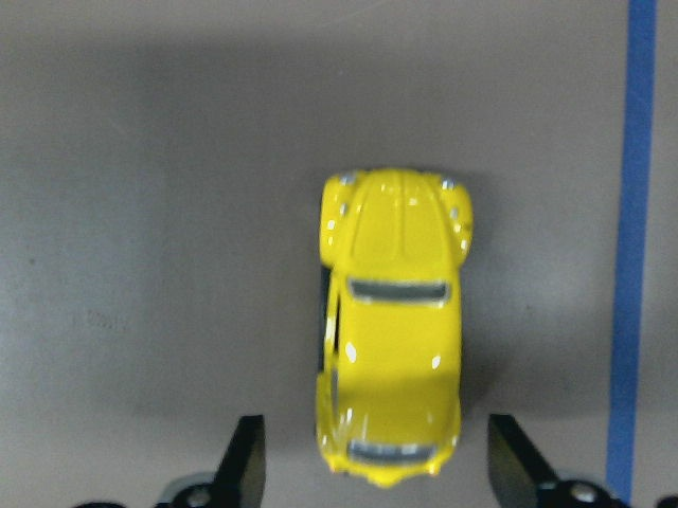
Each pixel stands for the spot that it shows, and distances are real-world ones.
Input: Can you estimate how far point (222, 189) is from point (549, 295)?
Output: roughly 12.2 cm
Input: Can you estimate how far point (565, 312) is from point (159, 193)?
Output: roughly 15.1 cm
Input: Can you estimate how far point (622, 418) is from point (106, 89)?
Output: roughly 21.9 cm
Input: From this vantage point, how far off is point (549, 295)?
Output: It's 17.6 cm away.
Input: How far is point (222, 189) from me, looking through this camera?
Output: The depth is 17.2 cm.
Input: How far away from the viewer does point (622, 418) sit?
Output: 18.0 cm or so.
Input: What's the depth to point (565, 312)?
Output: Estimated at 17.7 cm.
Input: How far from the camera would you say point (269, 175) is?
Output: The camera is 17.2 cm from point (269, 175).
